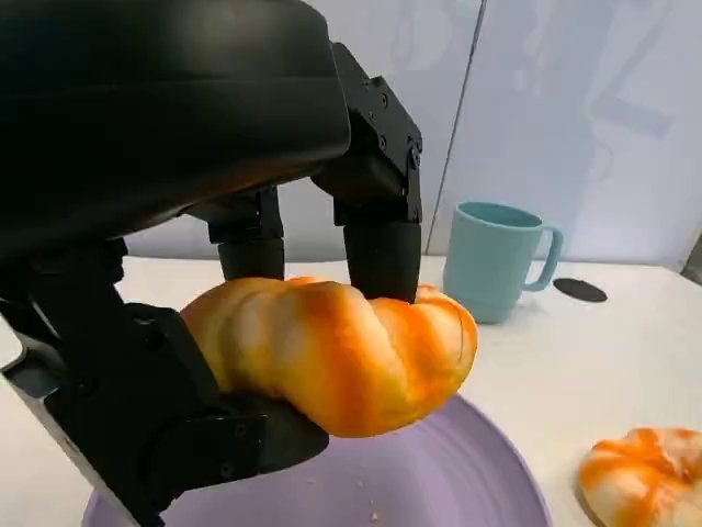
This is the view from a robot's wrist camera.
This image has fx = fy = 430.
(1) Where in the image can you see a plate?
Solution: (439, 483)
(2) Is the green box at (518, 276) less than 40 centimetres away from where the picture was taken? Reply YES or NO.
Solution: Not in view
